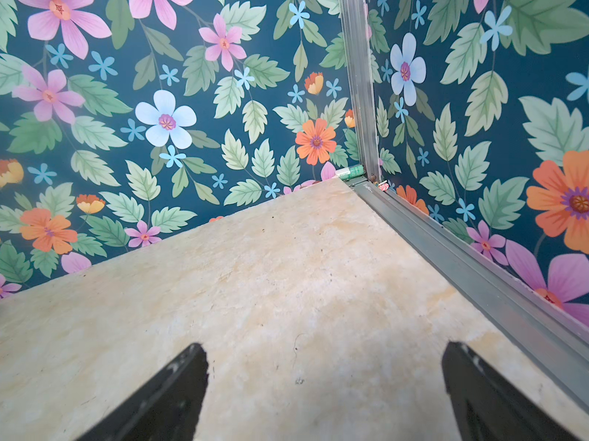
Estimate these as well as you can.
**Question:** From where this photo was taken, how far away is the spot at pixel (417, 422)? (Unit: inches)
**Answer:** 6.6

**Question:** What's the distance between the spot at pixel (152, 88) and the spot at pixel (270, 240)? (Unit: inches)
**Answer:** 11.6

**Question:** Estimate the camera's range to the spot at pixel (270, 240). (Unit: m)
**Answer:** 0.401

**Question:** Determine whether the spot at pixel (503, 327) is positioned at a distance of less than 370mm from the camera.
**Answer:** Yes

